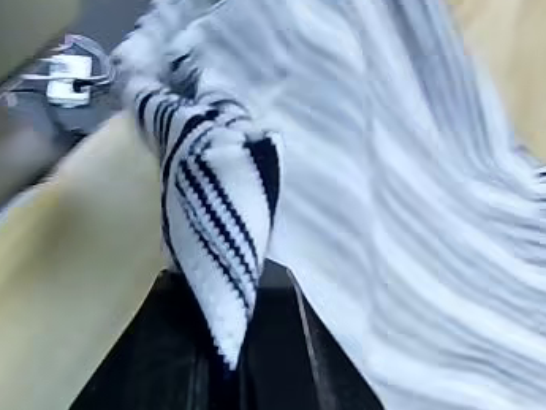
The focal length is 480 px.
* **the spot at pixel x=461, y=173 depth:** 8.7 inches.
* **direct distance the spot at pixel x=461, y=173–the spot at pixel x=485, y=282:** 2.0 inches.
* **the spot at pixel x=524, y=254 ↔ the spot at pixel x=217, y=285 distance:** 7.3 inches.
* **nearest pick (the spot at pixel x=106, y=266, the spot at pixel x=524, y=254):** The spot at pixel x=106, y=266.
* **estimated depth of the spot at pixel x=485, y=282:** 7.6 inches.
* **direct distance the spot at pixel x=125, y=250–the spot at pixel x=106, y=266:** 0.4 inches.
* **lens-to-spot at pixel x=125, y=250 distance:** 7.0 inches.
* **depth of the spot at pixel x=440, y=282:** 7.3 inches.
